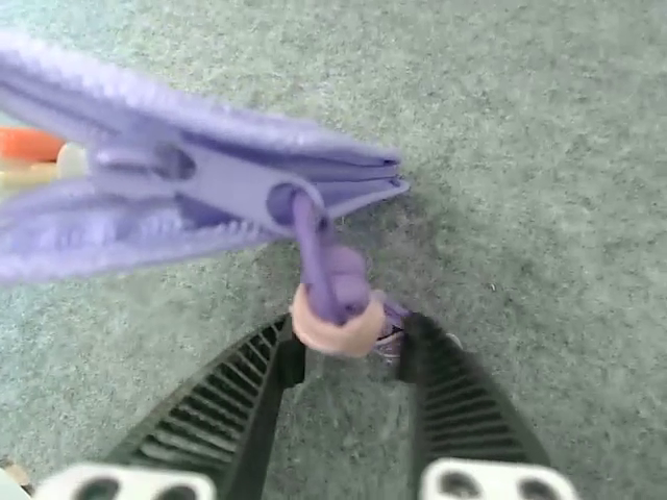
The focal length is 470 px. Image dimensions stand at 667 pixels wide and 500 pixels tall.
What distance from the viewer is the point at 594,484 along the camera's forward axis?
0.538 feet

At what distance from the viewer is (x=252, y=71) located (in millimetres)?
321

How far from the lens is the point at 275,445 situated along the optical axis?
195 millimetres

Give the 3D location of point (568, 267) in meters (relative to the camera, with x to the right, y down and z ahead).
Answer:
(0.097, 0.007, 0.205)

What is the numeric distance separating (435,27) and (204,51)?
0.17m

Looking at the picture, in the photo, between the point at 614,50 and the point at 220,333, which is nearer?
the point at 220,333

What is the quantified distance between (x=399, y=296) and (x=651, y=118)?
155 millimetres

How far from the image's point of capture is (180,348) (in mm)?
228

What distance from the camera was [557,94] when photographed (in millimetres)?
254

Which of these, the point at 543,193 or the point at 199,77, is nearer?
the point at 543,193

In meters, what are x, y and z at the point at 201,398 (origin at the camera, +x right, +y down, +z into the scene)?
(-0.029, 0.031, 0.098)

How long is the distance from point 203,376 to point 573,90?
0.24m

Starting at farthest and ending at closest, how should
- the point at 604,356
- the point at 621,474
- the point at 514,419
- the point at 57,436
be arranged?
the point at 57,436, the point at 604,356, the point at 621,474, the point at 514,419

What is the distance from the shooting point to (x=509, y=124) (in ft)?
0.82

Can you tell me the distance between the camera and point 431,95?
0.899 ft

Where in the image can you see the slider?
[210, 172]

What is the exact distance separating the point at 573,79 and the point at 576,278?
0.12m

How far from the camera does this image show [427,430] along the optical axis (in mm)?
91
